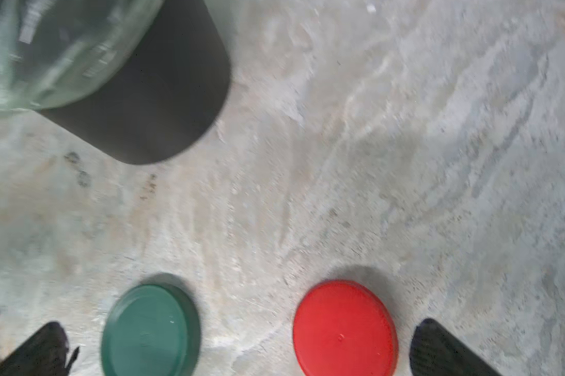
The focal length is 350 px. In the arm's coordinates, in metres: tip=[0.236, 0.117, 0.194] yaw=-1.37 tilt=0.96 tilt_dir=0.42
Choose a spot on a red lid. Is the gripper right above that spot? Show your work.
Red lid: at (344, 337)
Spot straight below the gripper: (302, 333)
Gap right in the image ≈ 0.027 m
Gap up in the image ≈ -0.001 m
Image right, in the arm's axes = (cos(yaw), sin(yaw)) = (cos(-1.37), sin(-1.37)) = (0.199, -0.980)
Image up, in the arm's axes = (-sin(yaw), cos(yaw)) = (0.980, 0.199)
Move = gap right × image right + gap up × image up = 0.027 × (0.199, -0.980) + (-0.001) × (0.980, 0.199) = (0.004, -0.027) m
New position = tip + move = (0.236, 0.117) + (0.004, -0.027) = (0.240, 0.090) m
Length of the move = √(0.004² + (-0.027)²) = 0.027 m
Lined up (within 0.02 m)? 0.027 ≥ 0.02, so no
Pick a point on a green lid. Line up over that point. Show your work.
Green lid: at (152, 334)
Spot straight below the gripper: (302, 333)
Gap right in the image ≈ -0.121 m
Gap up in the image ≈ -0.004 m
Image right, in the arm's axes = (cos(yaw), sin(yaw)) = (cos(-1.37), sin(-1.37)) = (0.199, -0.980)
Image up, in the arm's axes = (-sin(yaw), cos(yaw)) = (0.980, 0.199)
Move = gap right × image right + gap up × image up = -0.121 × (0.199, -0.980) + (-0.004) × (0.980, 0.199) = (-0.028, 0.118) m
New position = tip + move = (0.236, 0.117) + (-0.028, 0.118) = (0.208, 0.235) m
Length of the move = √((-0.028)² + 0.118²) = 0.121 m
Lined up before moving (within 0.02 m)? 0.121 ≥ 0.02, so no
